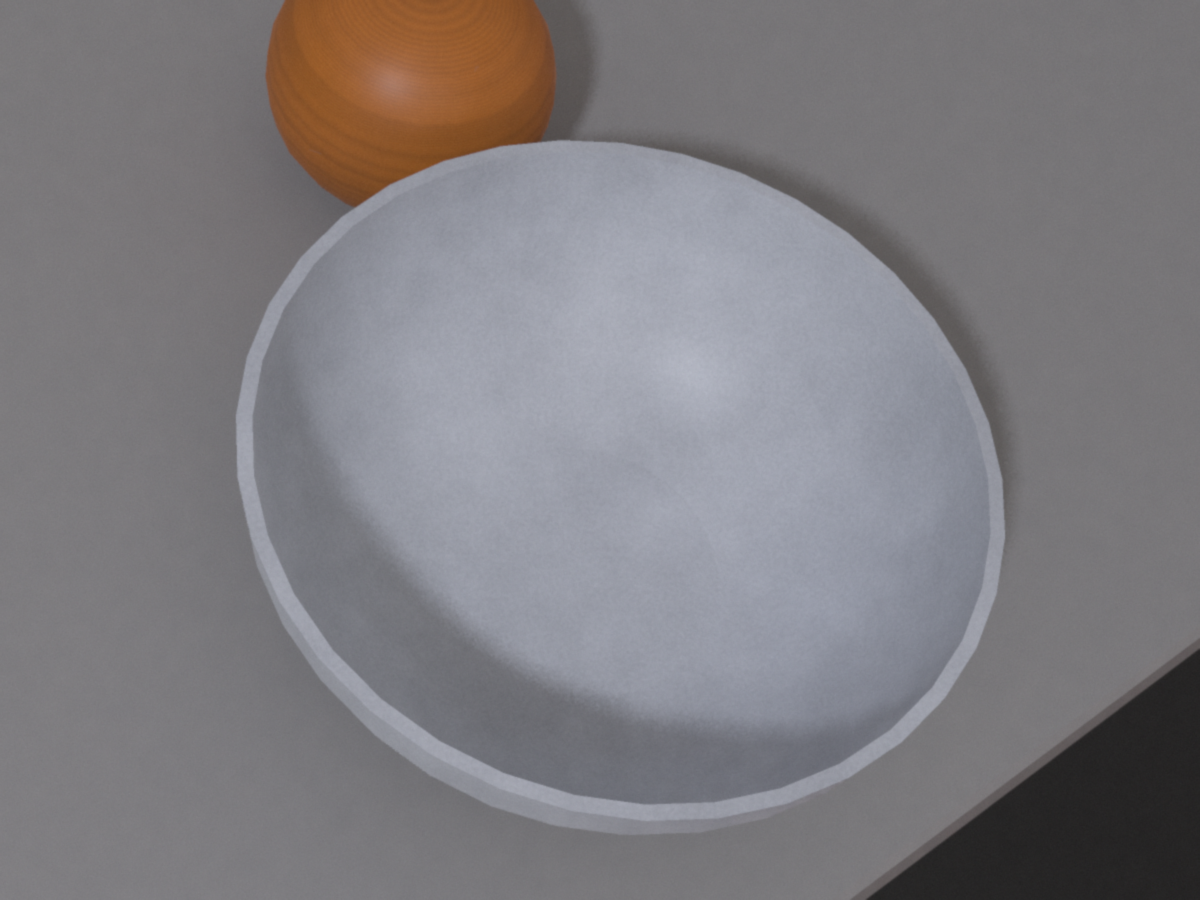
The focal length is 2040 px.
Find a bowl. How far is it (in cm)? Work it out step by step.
Location: (617, 487)
Edges: (409, 176), (824, 792)
Size in pixels = √((824 - 409)² + (792 - 176)²) = 743 px
Actual size ≈ 15.1 cm
Depth = focal length · actual size / size in pixels = 2040 · 15.1 / 743 = 41.5 cm
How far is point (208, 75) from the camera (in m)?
0.49
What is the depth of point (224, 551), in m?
0.43
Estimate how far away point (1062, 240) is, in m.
0.52
